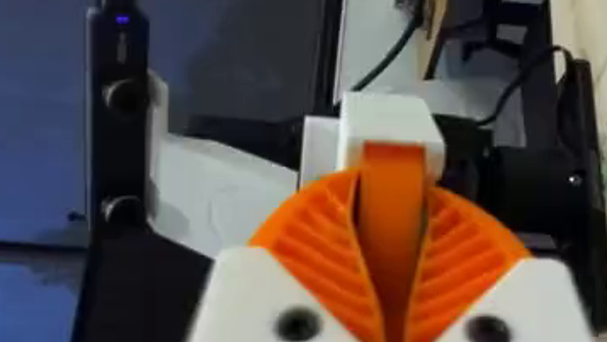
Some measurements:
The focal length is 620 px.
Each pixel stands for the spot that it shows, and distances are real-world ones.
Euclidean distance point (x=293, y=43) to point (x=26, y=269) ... 3.8 ft
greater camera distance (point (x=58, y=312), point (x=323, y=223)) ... point (x=58, y=312)
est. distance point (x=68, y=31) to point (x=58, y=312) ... 3.1 ft
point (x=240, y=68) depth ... 7.3 ft
